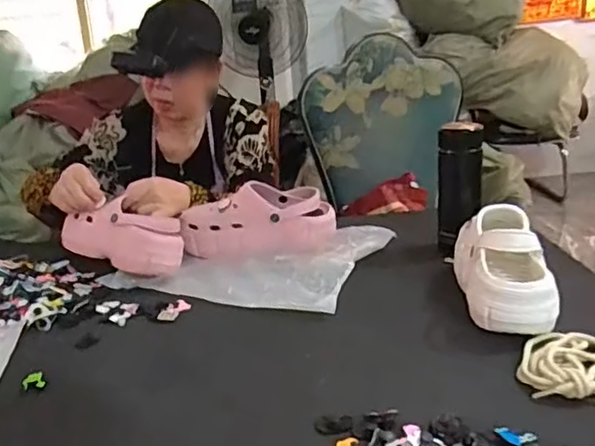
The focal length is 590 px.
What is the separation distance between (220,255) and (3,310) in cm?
33.5

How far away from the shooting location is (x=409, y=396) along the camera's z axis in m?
0.589

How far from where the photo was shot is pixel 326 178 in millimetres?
1655

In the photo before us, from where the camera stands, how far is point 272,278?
80.5 centimetres

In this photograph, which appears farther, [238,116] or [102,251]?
[238,116]

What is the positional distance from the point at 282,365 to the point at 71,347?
27.7 centimetres

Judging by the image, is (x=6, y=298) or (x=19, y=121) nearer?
(x=6, y=298)

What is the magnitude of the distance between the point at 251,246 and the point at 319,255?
0.148 metres

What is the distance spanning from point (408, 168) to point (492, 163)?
1229mm

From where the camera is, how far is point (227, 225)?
3.098ft

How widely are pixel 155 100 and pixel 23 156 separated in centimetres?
166.2

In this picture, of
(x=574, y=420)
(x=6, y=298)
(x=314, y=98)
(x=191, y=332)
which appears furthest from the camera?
(x=314, y=98)

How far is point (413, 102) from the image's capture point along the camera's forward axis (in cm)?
163.0

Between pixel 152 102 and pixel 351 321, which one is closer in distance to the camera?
pixel 351 321

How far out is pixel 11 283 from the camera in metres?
0.881

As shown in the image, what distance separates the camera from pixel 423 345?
681mm

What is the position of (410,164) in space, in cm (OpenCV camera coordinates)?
(31.9, -16.5, 168.4)

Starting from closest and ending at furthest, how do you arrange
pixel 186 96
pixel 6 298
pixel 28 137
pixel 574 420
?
1. pixel 574 420
2. pixel 6 298
3. pixel 186 96
4. pixel 28 137

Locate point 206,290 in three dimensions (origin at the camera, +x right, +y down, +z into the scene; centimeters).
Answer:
(-13.2, 9.8, 83.9)

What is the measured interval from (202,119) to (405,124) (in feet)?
2.092

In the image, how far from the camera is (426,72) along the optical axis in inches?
63.21

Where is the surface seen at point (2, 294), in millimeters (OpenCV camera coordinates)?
(-440, 106, 849)

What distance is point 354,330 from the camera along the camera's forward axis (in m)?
0.714
